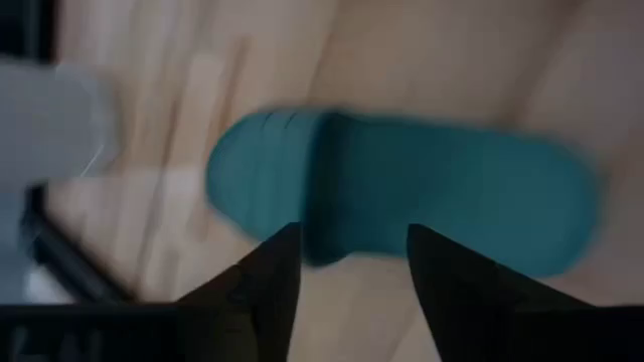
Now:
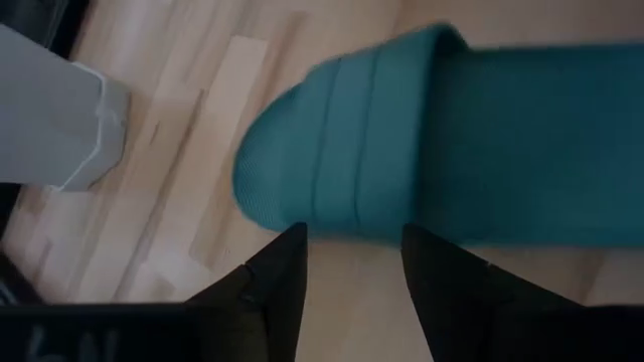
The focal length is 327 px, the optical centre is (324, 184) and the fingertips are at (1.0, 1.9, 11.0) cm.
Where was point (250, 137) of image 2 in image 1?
[215, 154]
